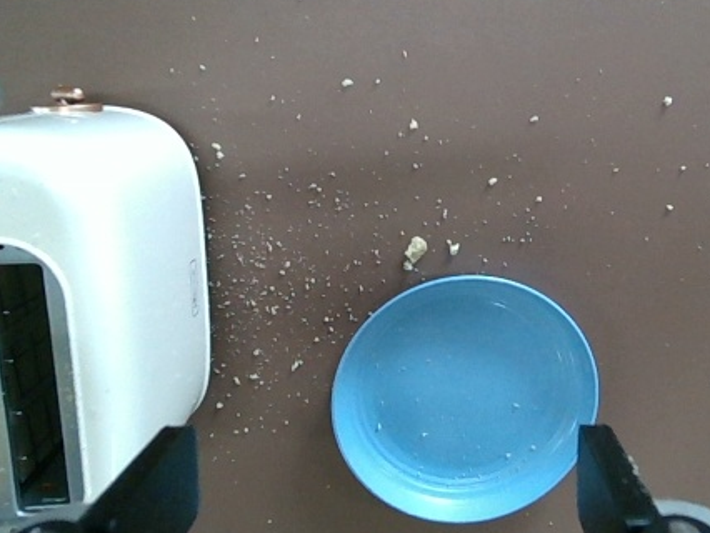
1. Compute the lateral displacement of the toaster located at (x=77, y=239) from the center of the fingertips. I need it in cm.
15 cm to the left
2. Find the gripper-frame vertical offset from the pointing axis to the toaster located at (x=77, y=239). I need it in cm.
3 cm up
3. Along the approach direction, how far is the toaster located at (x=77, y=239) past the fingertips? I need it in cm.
13 cm
